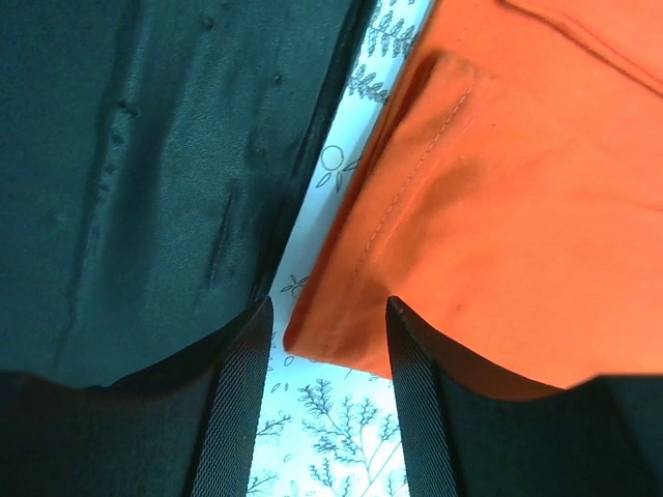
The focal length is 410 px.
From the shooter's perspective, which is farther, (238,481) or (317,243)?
(317,243)

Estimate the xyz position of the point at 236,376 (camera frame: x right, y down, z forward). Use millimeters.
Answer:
(-22, 29, 94)

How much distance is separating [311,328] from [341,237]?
36mm

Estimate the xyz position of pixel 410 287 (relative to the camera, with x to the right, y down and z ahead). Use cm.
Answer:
(3.1, 1.3, 15.9)

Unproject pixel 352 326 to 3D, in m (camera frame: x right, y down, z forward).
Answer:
(0.008, 0.028, 0.156)

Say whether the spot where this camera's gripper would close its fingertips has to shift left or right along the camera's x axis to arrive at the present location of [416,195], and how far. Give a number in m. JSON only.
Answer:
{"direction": "right", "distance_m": 0.032}

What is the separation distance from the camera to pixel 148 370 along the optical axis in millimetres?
82

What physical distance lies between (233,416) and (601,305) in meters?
0.157

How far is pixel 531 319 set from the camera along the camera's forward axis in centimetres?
16.9

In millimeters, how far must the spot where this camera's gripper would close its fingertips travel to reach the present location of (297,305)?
13

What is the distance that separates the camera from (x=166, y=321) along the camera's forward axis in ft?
0.515

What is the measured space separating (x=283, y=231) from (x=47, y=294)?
91mm

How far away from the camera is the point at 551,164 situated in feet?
0.490

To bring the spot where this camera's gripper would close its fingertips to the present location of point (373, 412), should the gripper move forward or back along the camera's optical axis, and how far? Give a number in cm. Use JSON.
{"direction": "forward", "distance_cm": 2.8}

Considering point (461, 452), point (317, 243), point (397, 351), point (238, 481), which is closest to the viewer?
point (461, 452)

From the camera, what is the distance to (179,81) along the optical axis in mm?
132

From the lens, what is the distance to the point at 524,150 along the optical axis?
5.79 inches

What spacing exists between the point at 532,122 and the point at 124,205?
148 mm

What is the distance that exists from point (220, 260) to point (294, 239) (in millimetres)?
29

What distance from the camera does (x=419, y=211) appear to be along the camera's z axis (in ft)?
0.486

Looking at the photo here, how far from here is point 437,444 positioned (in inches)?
3.01

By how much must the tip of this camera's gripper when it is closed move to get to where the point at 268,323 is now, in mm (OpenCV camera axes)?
(-20, 5, -12)

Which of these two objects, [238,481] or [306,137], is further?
[306,137]

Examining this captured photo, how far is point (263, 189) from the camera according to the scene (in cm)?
14.5

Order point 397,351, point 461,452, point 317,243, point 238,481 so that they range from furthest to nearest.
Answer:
1. point 317,243
2. point 397,351
3. point 238,481
4. point 461,452

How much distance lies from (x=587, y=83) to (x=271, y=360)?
0.513ft

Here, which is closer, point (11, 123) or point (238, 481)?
point (238, 481)
